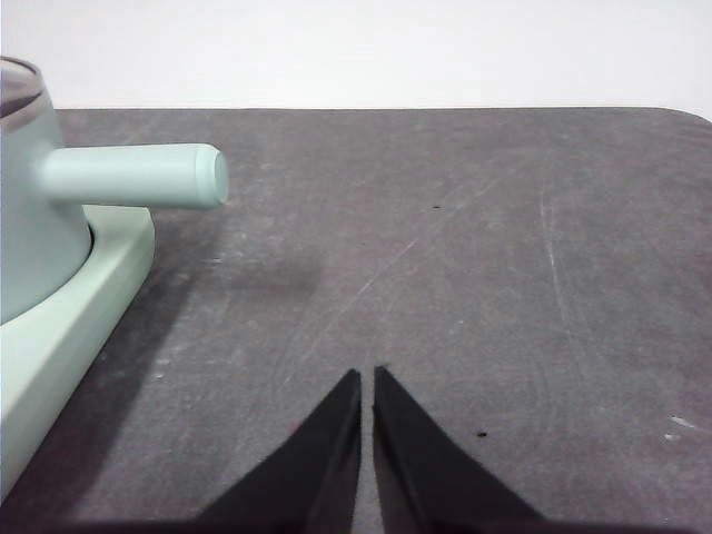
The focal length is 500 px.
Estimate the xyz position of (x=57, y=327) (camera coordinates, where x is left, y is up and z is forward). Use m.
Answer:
(0.142, -0.029, 0.232)

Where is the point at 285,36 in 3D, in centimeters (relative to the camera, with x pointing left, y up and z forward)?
(10.0, 29.0, 63.6)

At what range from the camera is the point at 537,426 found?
256mm

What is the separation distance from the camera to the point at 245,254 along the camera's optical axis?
15.09 inches

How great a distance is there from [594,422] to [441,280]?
0.451 ft

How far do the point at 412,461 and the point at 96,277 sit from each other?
239 mm

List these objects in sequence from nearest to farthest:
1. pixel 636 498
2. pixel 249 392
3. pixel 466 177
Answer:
1. pixel 636 498
2. pixel 249 392
3. pixel 466 177

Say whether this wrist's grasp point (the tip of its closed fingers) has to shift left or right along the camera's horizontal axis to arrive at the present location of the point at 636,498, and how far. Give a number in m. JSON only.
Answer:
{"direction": "right", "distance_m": 0.120}

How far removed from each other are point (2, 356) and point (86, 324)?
0.038 metres

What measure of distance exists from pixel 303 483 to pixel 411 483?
0.052 feet

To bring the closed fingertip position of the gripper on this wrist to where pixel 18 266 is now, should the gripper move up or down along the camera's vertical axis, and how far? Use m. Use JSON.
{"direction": "up", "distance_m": 0.029}

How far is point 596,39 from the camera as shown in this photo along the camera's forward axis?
64.5 centimetres

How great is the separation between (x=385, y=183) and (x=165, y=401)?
11.84 inches

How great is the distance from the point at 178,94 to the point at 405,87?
0.991 feet

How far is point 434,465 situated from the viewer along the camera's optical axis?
3.07 inches

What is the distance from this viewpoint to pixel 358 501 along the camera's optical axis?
0.728 feet

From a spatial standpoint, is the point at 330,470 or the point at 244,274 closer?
the point at 330,470

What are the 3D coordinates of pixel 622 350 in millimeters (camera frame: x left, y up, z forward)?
(-154, -51, 302)

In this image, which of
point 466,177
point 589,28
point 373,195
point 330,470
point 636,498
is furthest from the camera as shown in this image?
point 589,28

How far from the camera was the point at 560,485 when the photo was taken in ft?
0.753

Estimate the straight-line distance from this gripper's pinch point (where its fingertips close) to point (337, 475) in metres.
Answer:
0.040

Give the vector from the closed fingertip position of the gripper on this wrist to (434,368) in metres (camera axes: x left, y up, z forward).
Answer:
(-0.039, -0.030, 0.165)

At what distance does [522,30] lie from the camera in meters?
0.638

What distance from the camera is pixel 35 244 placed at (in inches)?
9.37

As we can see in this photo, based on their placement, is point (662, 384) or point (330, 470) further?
point (662, 384)

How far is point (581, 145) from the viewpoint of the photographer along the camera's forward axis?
582 mm

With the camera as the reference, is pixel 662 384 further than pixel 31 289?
Yes
